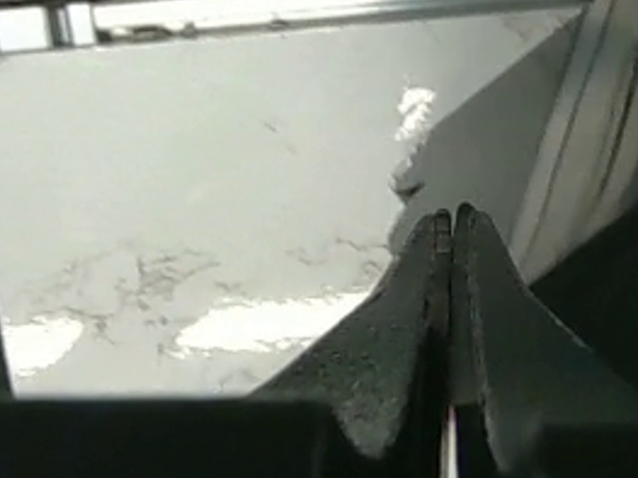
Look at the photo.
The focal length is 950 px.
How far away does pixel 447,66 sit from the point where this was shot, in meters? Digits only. 0.357
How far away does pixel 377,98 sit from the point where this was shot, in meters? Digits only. 0.364
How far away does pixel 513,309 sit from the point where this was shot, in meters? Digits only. 0.103
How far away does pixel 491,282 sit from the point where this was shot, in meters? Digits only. 0.112
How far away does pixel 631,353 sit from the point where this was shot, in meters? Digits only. 0.186
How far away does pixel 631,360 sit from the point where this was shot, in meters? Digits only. 0.186
